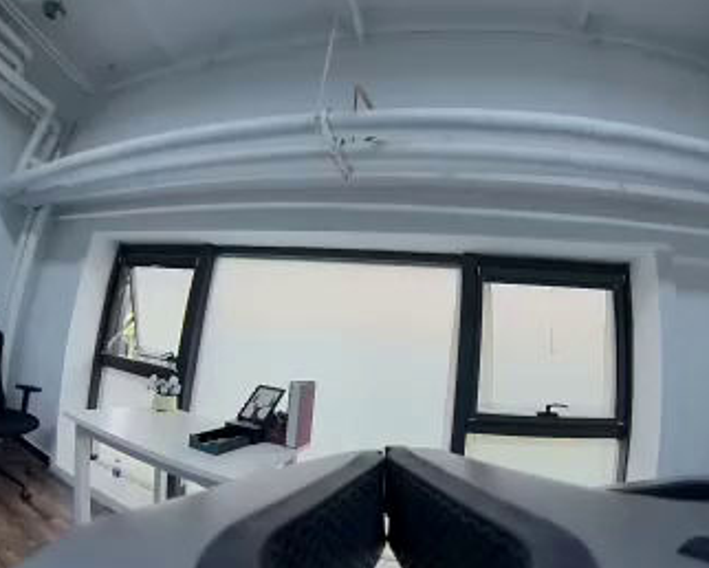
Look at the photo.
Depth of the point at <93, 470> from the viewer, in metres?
1.821 m.
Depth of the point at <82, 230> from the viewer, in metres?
2.187 m.
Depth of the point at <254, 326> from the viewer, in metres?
2.008 m.
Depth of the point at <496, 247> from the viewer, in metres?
1.589 m.
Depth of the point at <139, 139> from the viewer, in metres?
1.451 m.
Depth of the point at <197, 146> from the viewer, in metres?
1.384 m.
